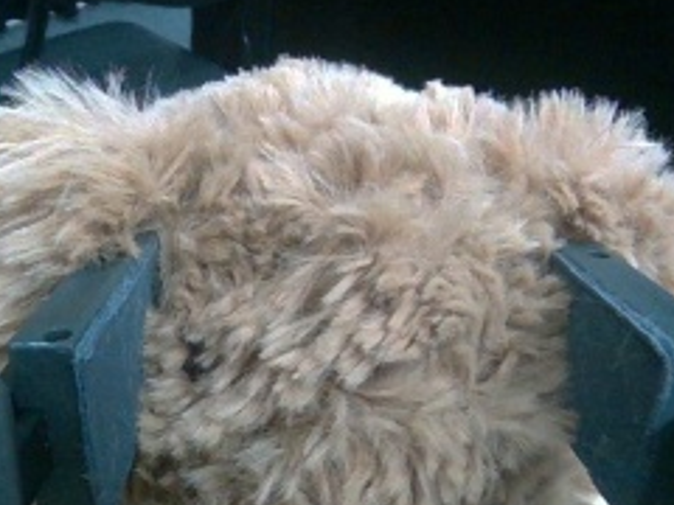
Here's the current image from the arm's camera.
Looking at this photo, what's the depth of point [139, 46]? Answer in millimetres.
Point [139, 46] is at a depth of 1057 millimetres.
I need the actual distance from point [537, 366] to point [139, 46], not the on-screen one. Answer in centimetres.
The segment joining point [537, 366] and point [139, 46] has a length of 110.5 centimetres.
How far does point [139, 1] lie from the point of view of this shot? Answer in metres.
The range from the camera to point [139, 1] is 0.786 metres.
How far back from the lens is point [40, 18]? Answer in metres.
The depth of point [40, 18] is 0.650 metres.
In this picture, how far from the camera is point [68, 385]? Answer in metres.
Point [68, 385] sits 0.068 metres from the camera.
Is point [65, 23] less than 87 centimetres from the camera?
nope
